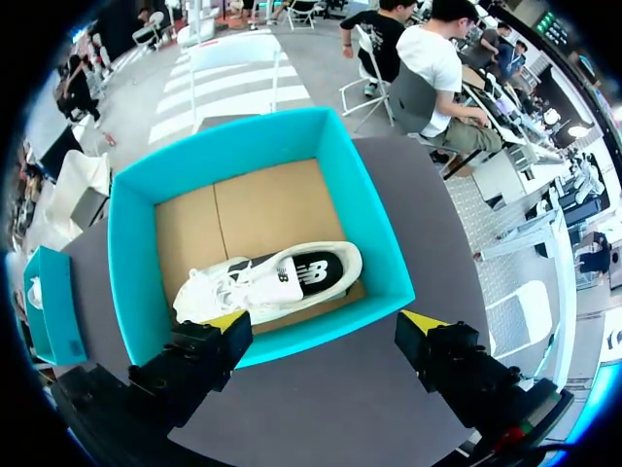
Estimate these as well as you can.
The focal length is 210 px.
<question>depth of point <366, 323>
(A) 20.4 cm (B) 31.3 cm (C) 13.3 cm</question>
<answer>A</answer>
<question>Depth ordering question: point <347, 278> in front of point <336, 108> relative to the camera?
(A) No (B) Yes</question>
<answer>B</answer>
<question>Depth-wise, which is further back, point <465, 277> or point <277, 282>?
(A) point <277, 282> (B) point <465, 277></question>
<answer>B</answer>
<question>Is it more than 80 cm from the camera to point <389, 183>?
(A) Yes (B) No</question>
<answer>B</answer>
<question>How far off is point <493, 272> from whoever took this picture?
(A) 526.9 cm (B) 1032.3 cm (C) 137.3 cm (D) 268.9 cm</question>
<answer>C</answer>
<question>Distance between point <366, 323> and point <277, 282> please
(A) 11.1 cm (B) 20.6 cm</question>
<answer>A</answer>
